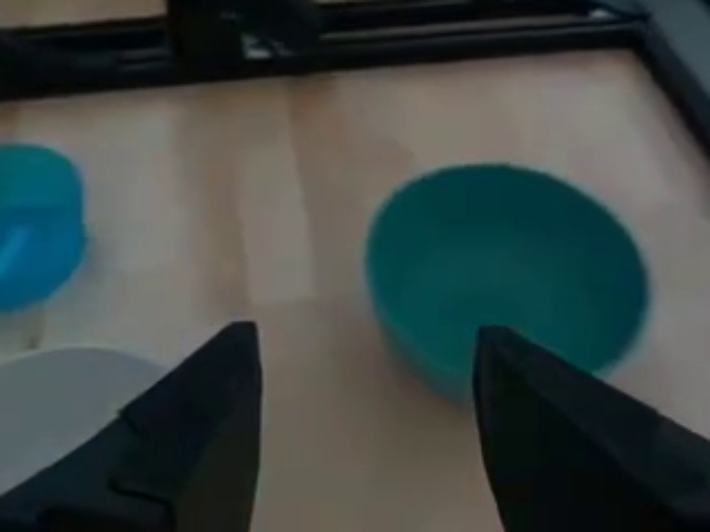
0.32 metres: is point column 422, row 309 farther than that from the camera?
yes

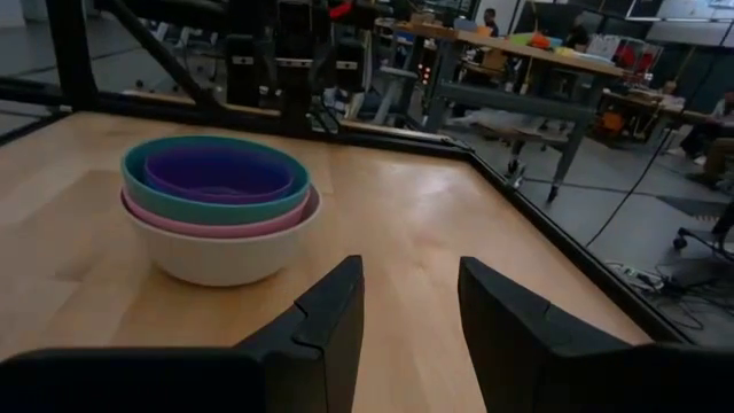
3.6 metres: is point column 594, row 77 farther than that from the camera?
no

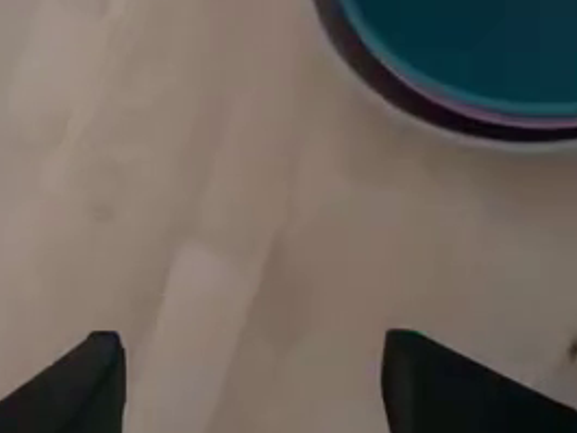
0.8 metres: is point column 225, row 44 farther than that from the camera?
no

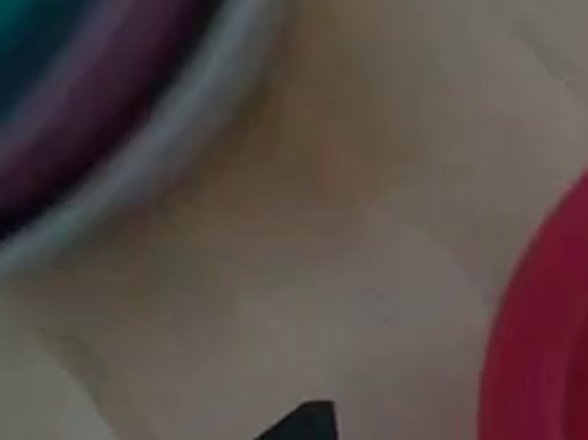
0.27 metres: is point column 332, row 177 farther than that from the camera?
no

